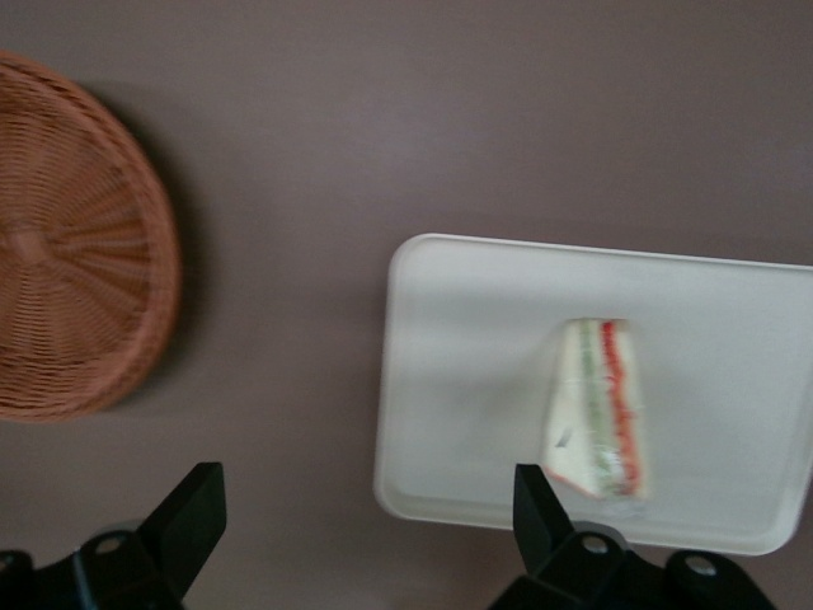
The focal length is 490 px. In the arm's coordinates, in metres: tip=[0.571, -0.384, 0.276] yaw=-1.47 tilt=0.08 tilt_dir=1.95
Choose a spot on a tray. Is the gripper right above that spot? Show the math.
Tray: pixel (471, 367)
Spot straight below the gripper: (416, 314)
Offset right in the picture ≈ 0.047 m
Offset up in the picture ≈ -0.048 m
Picture right, in the arm's axes = (cos(yaw), sin(yaw)) = (cos(-1.47), sin(-1.47)) = (0.101, -0.995)
Picture up, in the arm's axes = (-sin(yaw), cos(yaw)) = (0.995, 0.101)
Move = offset right · picture right + offset up · picture up = 0.047 · (0.101, -0.995) + (-0.048) · (0.995, 0.101) = (-0.043, -0.052) m
Target = tip + move = (0.571, -0.384) + (-0.043, -0.052) = (0.528, -0.436) m
Distance to move = √((-0.043)² + (-0.052)²) = 0.067 m
Lined up (within 0.02 m)? 0.067 ≥ 0.02, so no
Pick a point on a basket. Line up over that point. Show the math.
Basket: pixel (62, 306)
Spot straight below the gripper: (416, 314)
Offset right in the picture ≈ -0.314 m
Offset up in the picture ≈ 0.009 m
Picture right, in the arm's axes = (cos(yaw), sin(yaw)) = (cos(-1.47), sin(-1.47)) = (0.101, -0.995)
Picture up, in the arm's axes = (-sin(yaw), cos(yaw)) = (0.995, 0.101)
Move = offset right · picture right + offset up · picture up = -0.314 · (0.101, -0.995) + 0.009 · (0.995, 0.101) = (-0.023, 0.313) m
Target = tip + move = (0.571, -0.384) + (-0.023, 0.313) = (0.548, -0.071) m
Distance to move = √((-0.023)² + 0.313²) = 0.314 m
Lined up before moving (within 0.02 m)? 0.314 ≥ 0.02, so no
